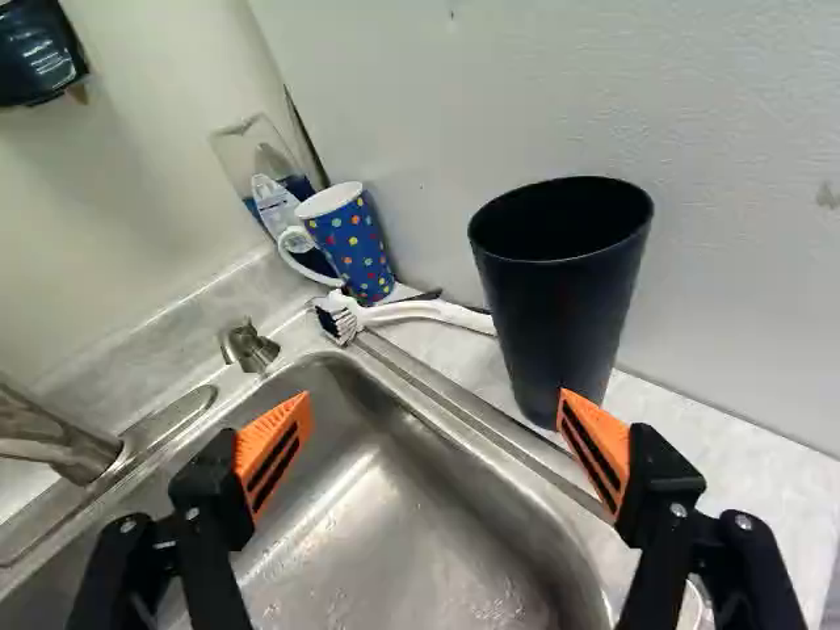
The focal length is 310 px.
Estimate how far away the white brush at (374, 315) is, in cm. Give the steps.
True size: about 18.2 cm
Opposite edges: (319, 319), (468, 309)
Size in the image = sqrt((468 - 319)^2 + (319 - 309)^2) = 149 px
Depth = focal length * true size / size in the image = 310 * 18.2 / 149 = 37.9 cm
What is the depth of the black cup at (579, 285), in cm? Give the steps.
True size: about 13.2 cm
Opposite edges: (549, 182), (607, 381)
Size in the image = sqrt((607 - 549)^2 + (381 - 182)^2) = 207 px
Depth = focal length * true size / size in the image = 310 * 13.2 / 207 = 19.8 cm
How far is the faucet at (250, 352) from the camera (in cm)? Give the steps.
True size: about 6.9 cm
Opposite edges: (223, 328), (266, 367)
Size in the image = sqrt((266 - 223)^2 + (367 - 328)^2) = 58 px
Depth = focal length * true size / size in the image = 310 * 6.9 / 58 = 36.9 cm
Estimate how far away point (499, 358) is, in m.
0.315
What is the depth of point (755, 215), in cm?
15.2
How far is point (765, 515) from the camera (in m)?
0.182
